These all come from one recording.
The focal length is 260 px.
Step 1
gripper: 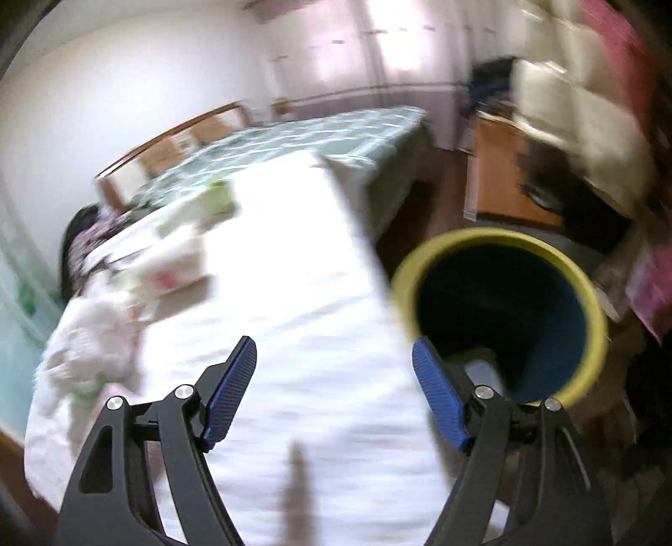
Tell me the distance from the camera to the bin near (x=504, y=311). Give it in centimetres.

Around 30.8 centimeters.

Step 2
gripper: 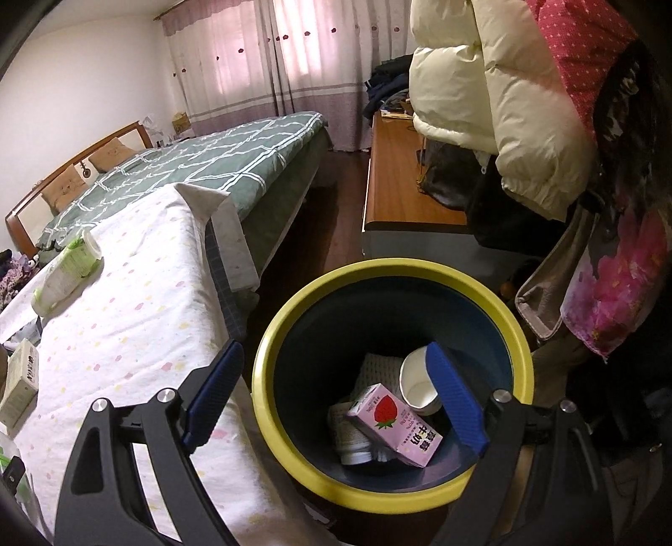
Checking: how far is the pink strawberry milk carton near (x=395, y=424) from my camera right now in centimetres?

Around 25.2 centimeters.

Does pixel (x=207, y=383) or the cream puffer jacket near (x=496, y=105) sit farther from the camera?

The cream puffer jacket near (x=496, y=105).

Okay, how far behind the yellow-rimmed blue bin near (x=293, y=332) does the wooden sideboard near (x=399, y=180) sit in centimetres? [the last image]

Around 47.1 centimeters.

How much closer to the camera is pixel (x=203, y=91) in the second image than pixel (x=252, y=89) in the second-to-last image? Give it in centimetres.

38.4 centimeters.

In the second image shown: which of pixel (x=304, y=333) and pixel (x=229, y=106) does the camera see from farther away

Pixel (x=229, y=106).

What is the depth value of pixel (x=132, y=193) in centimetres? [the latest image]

Around 111.5 centimeters.

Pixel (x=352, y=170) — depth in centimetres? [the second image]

Around 233.4 centimeters.

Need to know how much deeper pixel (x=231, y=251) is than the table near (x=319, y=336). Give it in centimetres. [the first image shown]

Around 11.2 centimeters.

